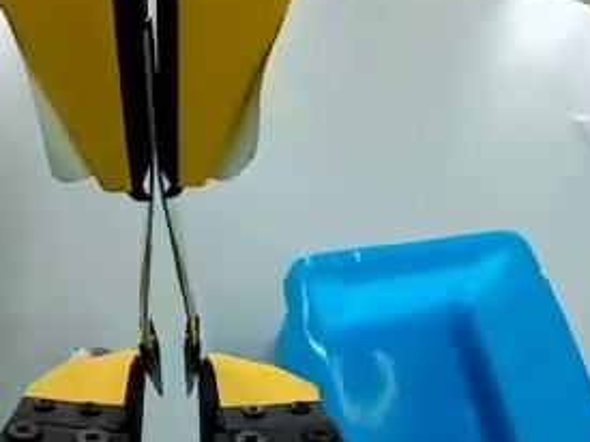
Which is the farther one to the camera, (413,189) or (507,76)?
(507,76)

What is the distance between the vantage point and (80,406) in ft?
0.249

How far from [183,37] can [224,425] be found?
68mm

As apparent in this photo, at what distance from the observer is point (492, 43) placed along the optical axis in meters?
0.486

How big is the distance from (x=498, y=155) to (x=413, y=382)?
209 millimetres

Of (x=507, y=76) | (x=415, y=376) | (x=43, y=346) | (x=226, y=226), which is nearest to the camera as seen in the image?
(x=43, y=346)

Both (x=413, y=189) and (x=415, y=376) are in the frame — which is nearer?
(x=415, y=376)

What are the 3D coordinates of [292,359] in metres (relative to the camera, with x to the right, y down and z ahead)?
(0.001, 0.053, 0.170)

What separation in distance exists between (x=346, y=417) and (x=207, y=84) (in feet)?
0.541

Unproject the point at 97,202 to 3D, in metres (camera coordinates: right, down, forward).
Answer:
(-0.104, -0.008, 0.224)

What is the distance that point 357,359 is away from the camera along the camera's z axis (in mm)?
200

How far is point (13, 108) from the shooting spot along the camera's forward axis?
0.834 feet

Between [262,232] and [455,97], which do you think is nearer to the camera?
[262,232]

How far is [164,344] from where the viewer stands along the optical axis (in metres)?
0.185

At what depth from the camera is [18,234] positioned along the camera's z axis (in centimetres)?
19.8

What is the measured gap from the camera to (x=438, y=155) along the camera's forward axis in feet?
1.028

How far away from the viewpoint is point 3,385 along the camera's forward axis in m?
0.151

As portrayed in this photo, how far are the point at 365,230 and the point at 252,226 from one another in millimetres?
64

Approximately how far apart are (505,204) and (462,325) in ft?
0.374

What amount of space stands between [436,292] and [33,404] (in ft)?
0.590

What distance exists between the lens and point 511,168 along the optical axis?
0.326 meters

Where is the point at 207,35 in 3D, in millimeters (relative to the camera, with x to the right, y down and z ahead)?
(-10, -22, 49)

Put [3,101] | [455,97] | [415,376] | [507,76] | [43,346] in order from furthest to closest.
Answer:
[507,76] > [455,97] > [3,101] > [415,376] > [43,346]
